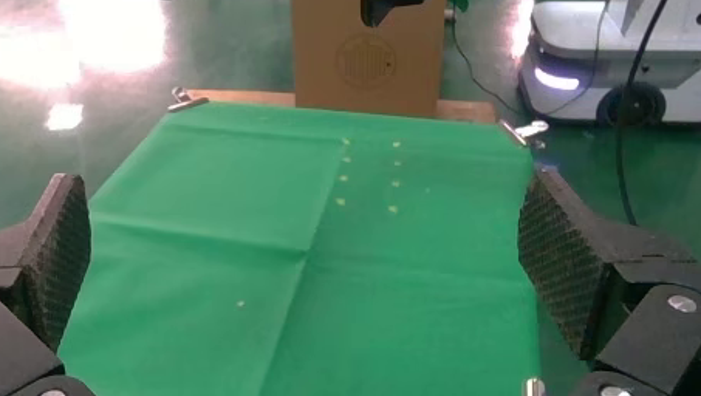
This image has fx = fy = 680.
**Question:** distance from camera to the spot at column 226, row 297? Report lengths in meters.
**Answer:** Around 0.807 m.

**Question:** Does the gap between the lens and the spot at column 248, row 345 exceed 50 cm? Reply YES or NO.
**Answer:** YES

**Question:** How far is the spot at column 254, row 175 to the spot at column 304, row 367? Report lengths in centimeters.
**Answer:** I get 36.3 cm.

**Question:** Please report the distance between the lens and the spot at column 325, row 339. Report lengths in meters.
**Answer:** It's about 0.767 m away.

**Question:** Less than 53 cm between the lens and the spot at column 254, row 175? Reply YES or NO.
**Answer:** NO

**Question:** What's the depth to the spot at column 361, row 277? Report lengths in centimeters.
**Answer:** That's 85.1 cm.

